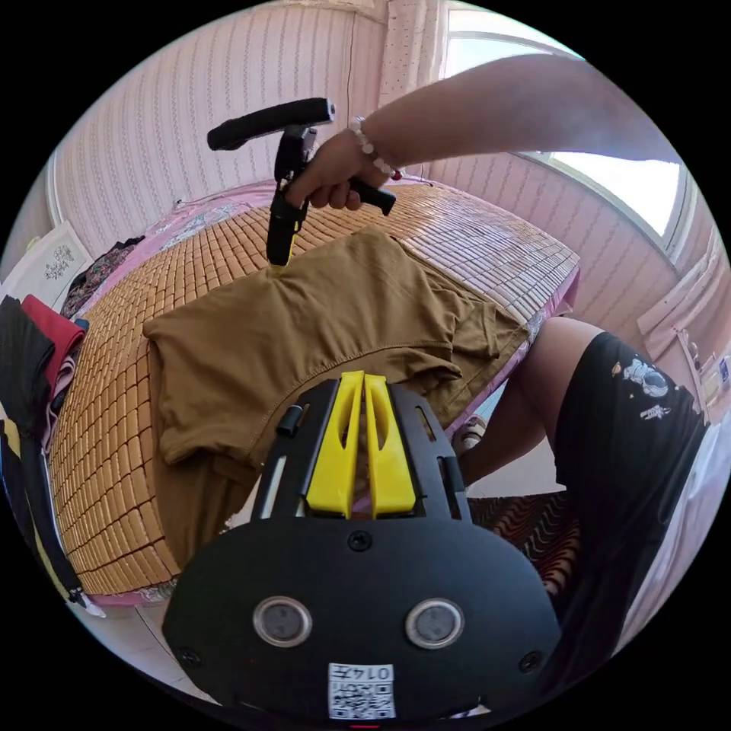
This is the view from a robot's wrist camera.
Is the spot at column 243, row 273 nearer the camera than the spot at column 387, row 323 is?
no
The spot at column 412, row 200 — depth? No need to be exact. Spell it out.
seventy centimetres
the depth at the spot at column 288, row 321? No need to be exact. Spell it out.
twenty-eight centimetres
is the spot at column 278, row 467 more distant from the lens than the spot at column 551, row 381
no
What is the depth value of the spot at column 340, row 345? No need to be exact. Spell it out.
twenty-six centimetres
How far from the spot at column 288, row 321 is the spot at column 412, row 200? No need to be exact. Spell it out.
eighty-one centimetres
